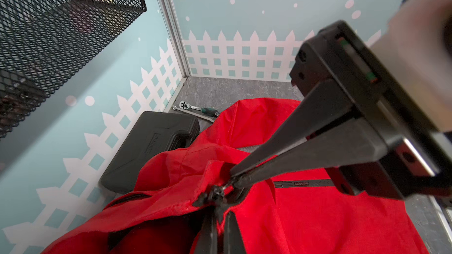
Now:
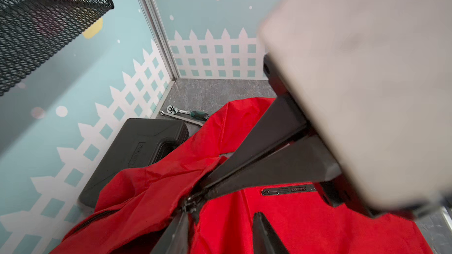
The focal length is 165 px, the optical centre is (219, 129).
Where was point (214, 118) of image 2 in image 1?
[225, 114]
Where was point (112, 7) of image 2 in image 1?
[145, 10]
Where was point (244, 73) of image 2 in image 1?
[253, 74]
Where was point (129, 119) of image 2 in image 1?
[144, 112]
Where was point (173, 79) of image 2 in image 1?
[185, 76]
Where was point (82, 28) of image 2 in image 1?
[121, 28]
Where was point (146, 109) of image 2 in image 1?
[159, 103]
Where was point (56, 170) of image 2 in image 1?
[82, 153]
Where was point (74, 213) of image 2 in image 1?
[95, 194]
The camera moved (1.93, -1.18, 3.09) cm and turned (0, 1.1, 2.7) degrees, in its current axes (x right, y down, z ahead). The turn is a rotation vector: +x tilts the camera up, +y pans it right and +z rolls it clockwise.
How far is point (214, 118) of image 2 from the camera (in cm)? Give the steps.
In image 1: (225, 114)
Lens distortion: small
With the camera's turn undone = (225, 114) rotated by (0, -1.1, -2.7) degrees = (221, 114)
Shift in x = 221 − 214 = 7 px, too small to triangulate
Depth ≈ 46.7 cm
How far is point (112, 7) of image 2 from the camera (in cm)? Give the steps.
In image 1: (145, 10)
Lens distortion: small, but non-square pixels can throw off triangulation
Depth ≈ 24.0 cm
